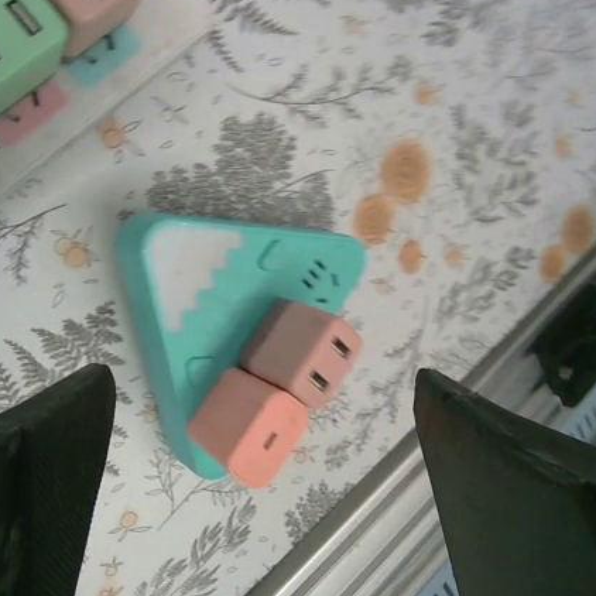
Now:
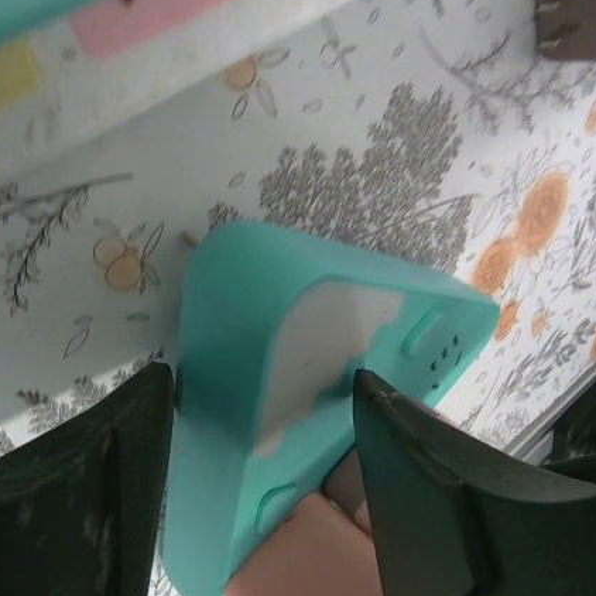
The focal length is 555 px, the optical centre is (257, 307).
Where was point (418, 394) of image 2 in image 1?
[289, 298]
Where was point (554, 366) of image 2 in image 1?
[496, 291]
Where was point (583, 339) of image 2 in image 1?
[523, 265]
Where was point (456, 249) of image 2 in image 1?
[327, 209]
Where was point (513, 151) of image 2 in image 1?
[349, 135]
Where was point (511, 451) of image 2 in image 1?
[488, 373]
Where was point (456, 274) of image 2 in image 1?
[336, 227]
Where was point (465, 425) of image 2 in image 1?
[410, 348]
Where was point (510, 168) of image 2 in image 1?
[353, 146]
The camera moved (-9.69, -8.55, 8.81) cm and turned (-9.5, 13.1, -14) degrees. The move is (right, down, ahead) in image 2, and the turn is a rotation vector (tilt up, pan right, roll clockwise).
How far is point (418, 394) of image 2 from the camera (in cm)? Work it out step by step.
In image 1: (289, 298)
Lens distortion: small
With the camera's turn undone = (289, 298) rotated by (9.5, -13.1, 14) degrees = (174, 197)
Parallax in x = 174 - 418 = -244 px
Pixels from centre = 174 - 257 = -83 px
Depth = (focal length * move right - pixels from centre * move ahead) / parallax = (555 * (-9.69) - (-83) * 8.81) / (-244) = (-5377.95 - (-731.23)) / (-244) = -4646.72 / (-244) = 19.0 cm
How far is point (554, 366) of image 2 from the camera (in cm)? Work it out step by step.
In image 1: (496, 291)
Lens distortion: small
With the camera's turn undone = (496, 291) rotated by (9.5, -13.1, 14) degrees = (367, 243)
Parallax in x = 367 - 554 = -187 px
Pixels from centre = 367 - 257 = 110 px
Depth = (focal length * move right - pixels from centre * move ahead) / parallax = (555 * (-9.69) - 110 * 8.81) / (-187) = (-5377.95 - 969.1) / (-187) = -6347.05 / (-187) = 33.9 cm
